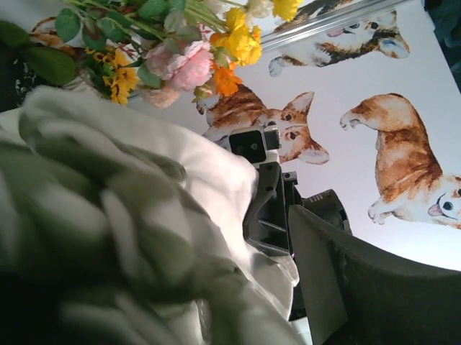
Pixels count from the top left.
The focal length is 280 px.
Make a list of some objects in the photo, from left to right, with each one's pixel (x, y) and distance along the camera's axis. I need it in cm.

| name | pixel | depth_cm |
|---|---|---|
| yellow flower | [99, 57] | 63.8 |
| yellow flower | [108, 81] | 64.6 |
| yellow flower | [109, 58] | 64.9 |
| yellow flower | [119, 94] | 71.9 |
| yellow flower | [119, 60] | 67.4 |
| yellow flower | [127, 77] | 70.4 |
| pink flower | [157, 59] | 37.5 |
| pink flower | [165, 97] | 46.9 |
| pink flower | [190, 70] | 35.5 |
| orange flower | [226, 83] | 48.4 |
| yellow flower | [235, 17] | 40.6 |

